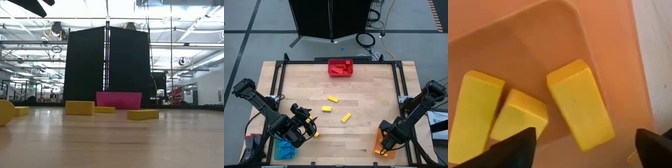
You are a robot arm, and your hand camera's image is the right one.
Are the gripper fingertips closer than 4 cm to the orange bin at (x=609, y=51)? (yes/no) No
